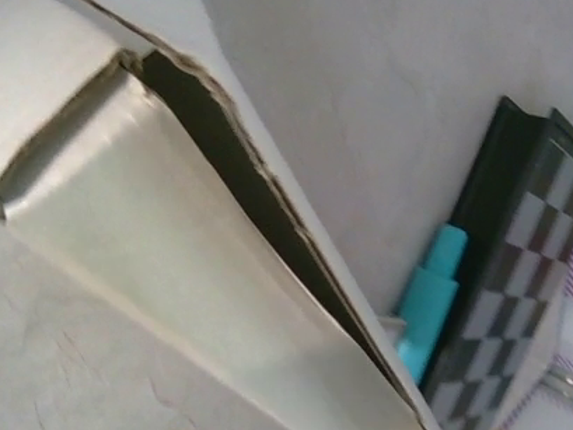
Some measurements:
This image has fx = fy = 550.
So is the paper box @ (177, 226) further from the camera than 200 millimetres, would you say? no
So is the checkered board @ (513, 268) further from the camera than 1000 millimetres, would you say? no
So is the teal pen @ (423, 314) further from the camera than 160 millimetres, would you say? yes
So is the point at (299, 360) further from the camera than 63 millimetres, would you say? yes
